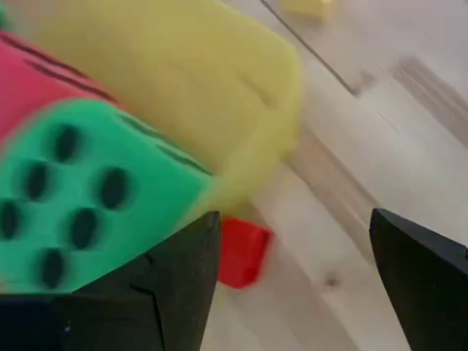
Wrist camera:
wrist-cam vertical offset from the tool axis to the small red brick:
3.7 centimeters down
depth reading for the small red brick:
15.9 centimeters
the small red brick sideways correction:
2.5 centimeters left
